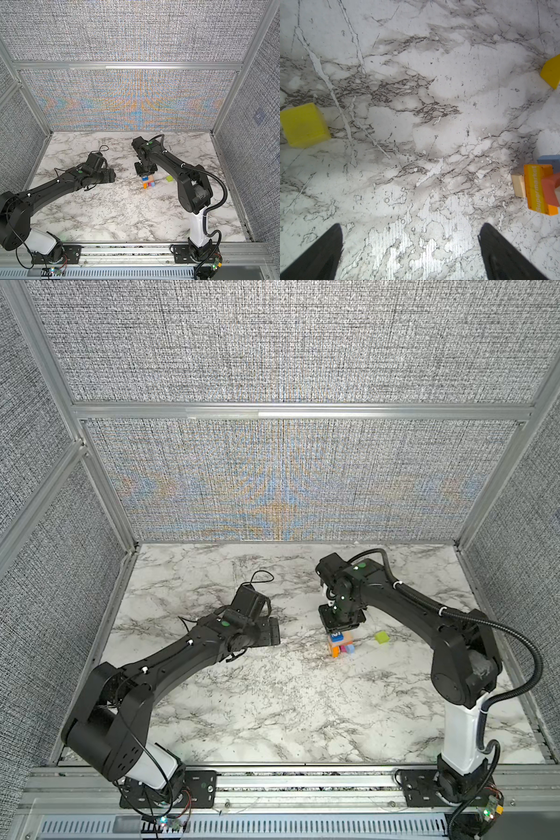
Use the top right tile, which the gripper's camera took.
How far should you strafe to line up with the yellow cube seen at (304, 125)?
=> 9 centimeters to the left
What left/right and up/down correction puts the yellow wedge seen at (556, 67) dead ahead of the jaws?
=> 23 centimeters to the right; 8 centimeters up
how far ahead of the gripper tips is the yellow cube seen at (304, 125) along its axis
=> approximately 7 centimeters
